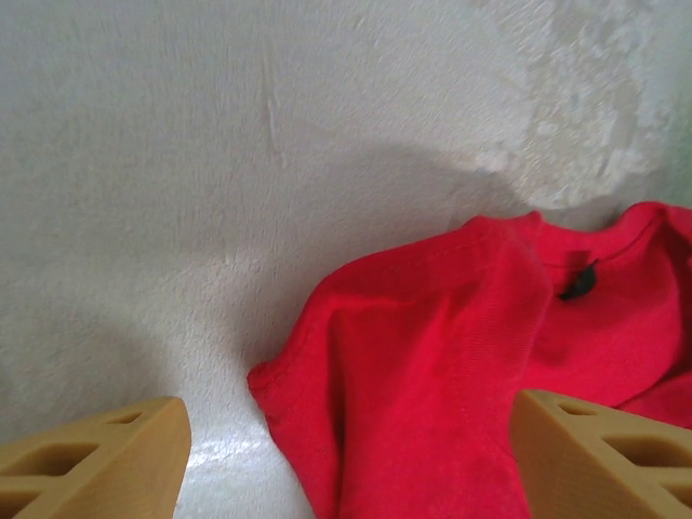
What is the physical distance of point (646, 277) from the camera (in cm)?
18.3

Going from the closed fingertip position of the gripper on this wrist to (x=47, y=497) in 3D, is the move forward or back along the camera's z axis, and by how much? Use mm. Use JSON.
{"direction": "back", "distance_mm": 37}

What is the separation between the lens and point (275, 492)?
0.122m

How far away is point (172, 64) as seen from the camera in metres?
0.089

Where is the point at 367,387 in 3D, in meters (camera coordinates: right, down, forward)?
(0.007, 0.035, 0.112)

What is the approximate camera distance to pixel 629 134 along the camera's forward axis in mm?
190

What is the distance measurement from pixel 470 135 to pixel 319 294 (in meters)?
0.075

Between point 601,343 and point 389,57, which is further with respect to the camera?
point 601,343

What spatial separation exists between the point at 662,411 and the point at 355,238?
0.600 feet

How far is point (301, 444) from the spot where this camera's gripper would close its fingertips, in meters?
0.028

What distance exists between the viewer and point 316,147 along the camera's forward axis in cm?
10.9

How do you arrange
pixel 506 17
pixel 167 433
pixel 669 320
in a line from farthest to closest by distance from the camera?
pixel 669 320 → pixel 506 17 → pixel 167 433

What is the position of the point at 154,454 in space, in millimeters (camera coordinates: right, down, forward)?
(-36, 38, 79)

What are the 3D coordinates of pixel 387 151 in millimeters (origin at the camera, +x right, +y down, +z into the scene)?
(13, -30, 122)

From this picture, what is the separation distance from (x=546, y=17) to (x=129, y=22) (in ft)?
0.447

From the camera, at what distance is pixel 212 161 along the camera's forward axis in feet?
0.316

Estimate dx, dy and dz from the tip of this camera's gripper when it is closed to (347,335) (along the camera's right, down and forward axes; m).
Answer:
(0.001, -0.013, 0.018)

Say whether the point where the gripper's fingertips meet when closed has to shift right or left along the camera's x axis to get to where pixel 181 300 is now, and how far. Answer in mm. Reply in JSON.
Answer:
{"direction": "left", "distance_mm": 38}

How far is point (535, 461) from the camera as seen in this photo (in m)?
0.082

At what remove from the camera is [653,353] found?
0.180 m

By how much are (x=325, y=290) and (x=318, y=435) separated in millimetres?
40

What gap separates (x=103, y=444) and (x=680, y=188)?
0.283 metres

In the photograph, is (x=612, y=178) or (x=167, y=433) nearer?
(x=167, y=433)

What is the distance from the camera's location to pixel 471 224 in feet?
0.389

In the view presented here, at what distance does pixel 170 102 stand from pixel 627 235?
0.187 m

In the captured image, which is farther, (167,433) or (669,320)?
(669,320)

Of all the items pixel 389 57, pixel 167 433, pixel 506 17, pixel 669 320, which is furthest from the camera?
pixel 669 320
